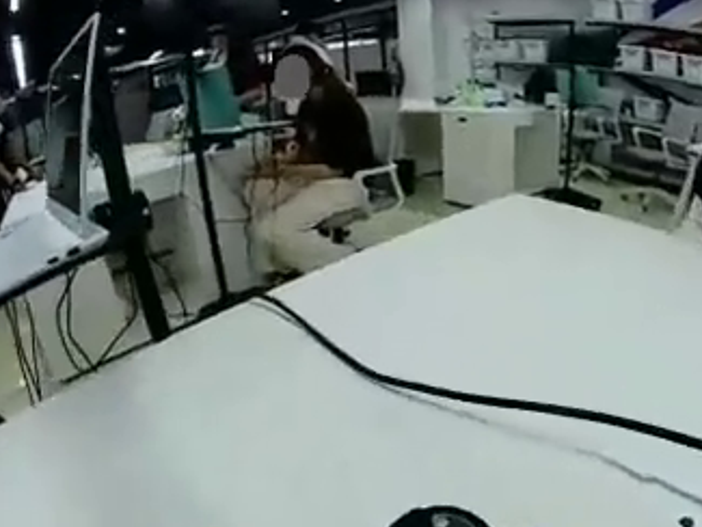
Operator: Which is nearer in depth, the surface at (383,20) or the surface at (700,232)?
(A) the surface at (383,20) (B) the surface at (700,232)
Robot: (B)
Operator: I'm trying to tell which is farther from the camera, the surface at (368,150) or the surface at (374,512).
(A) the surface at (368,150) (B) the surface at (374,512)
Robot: (A)
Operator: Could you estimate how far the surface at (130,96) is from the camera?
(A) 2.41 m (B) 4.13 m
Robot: (B)
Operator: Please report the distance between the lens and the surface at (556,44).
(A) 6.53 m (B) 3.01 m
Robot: (B)
